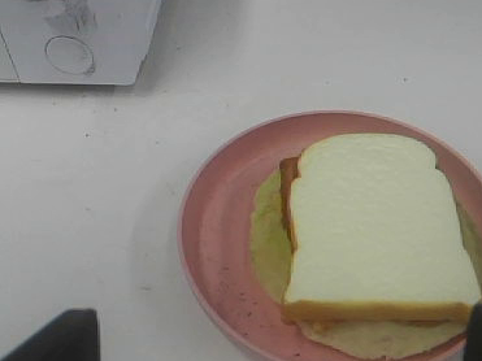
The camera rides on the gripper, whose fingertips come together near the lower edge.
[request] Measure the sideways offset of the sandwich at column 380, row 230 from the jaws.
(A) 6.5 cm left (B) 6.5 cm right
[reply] B
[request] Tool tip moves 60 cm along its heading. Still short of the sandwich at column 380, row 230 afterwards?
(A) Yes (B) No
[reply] B
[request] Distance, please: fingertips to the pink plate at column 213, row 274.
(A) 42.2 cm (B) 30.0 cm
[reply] B
